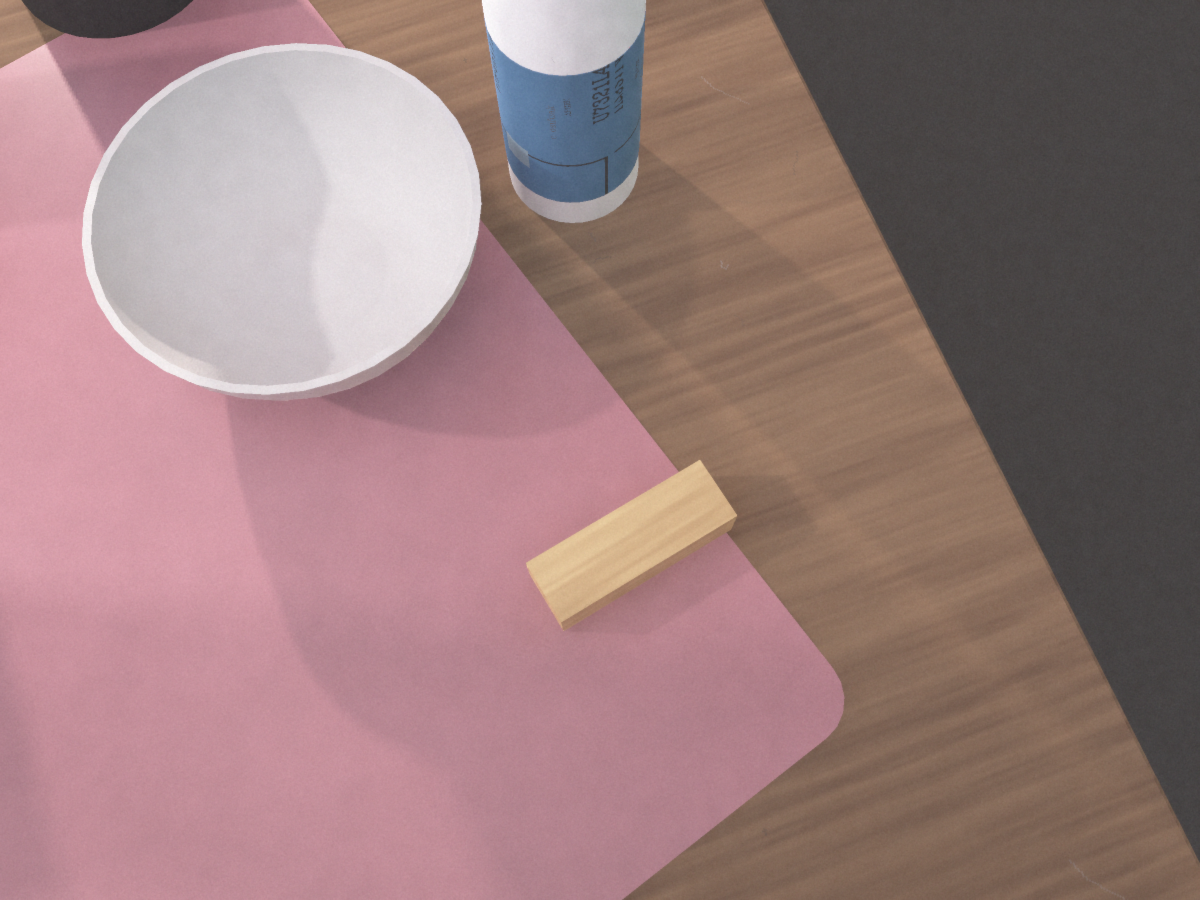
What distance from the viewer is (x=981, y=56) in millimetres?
1263

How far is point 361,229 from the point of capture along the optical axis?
0.41 m

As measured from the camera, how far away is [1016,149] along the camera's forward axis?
4.012 feet

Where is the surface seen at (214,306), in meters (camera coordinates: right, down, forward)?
(-0.144, -0.054, 0.395)

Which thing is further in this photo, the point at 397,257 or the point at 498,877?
the point at 397,257

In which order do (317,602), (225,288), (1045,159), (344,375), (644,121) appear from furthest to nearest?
(1045,159), (644,121), (225,288), (317,602), (344,375)

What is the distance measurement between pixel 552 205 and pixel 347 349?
9.5 centimetres

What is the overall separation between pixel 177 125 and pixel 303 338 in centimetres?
8.8

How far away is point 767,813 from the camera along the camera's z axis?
346mm

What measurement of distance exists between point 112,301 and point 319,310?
7.3 cm

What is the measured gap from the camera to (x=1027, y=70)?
125.6 centimetres

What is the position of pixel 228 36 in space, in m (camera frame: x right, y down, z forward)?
(-0.156, -0.173, 0.443)

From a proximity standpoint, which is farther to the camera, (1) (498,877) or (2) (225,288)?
(2) (225,288)

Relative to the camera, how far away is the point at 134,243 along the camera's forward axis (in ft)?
1.24

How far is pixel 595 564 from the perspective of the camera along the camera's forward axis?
1.152 feet

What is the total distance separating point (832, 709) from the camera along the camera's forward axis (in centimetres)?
35.5

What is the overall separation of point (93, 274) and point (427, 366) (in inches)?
4.57
